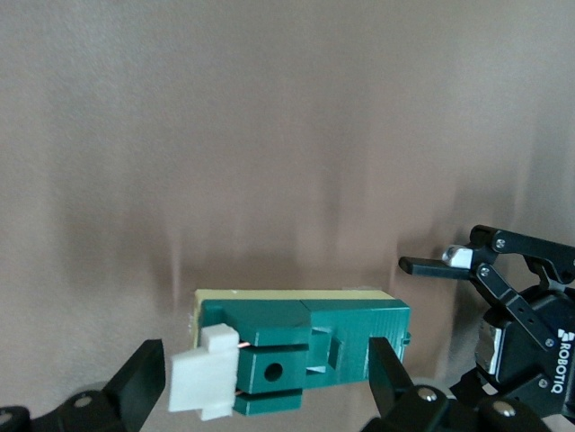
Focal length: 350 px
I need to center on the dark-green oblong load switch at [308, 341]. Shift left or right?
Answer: right
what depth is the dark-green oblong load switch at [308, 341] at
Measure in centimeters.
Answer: 15.6 cm
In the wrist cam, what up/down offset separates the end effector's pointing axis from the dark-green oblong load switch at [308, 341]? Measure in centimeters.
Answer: 0.5 cm up
